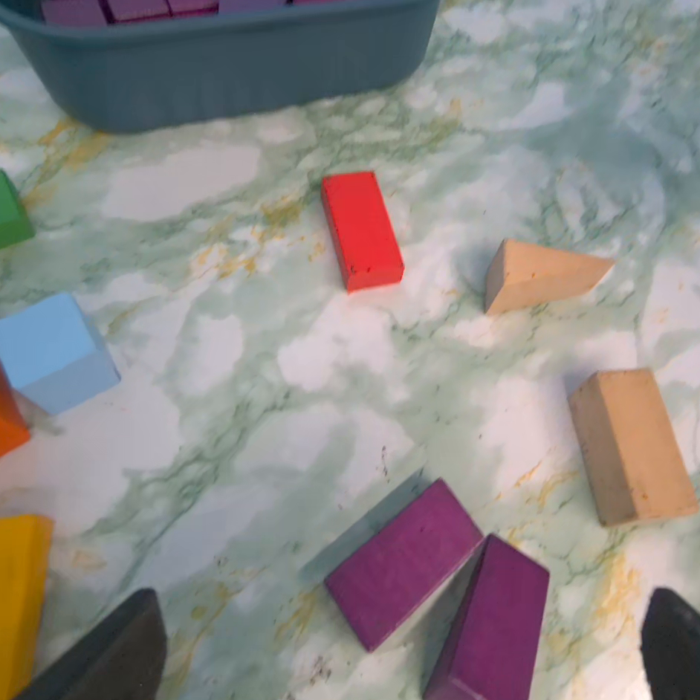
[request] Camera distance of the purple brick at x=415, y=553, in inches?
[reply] 7.6 inches
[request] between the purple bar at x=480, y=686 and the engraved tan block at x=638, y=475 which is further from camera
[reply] the engraved tan block
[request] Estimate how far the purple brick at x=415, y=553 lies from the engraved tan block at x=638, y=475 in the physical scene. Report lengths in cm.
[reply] 9.6 centimetres
